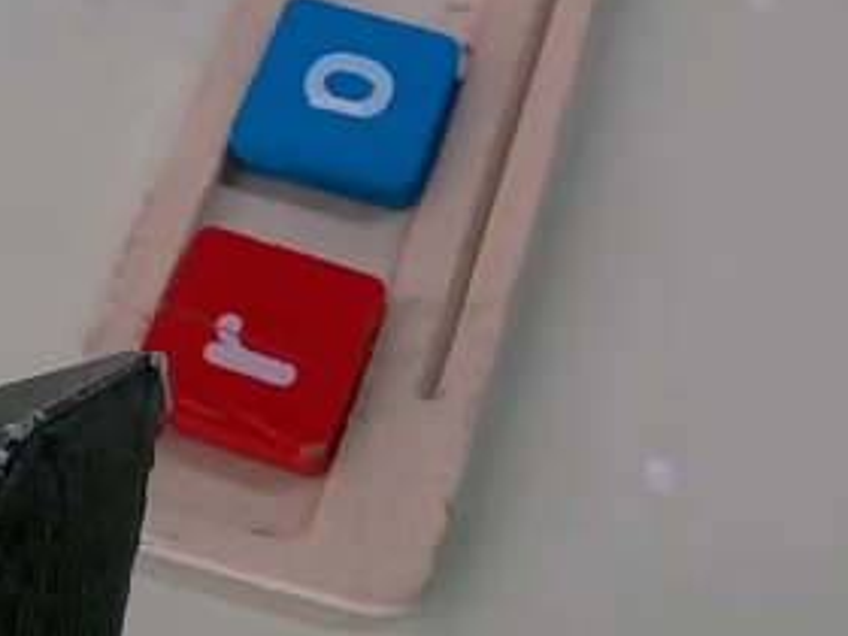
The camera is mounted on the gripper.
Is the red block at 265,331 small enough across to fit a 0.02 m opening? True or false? false
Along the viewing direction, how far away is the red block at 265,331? 0.179 m
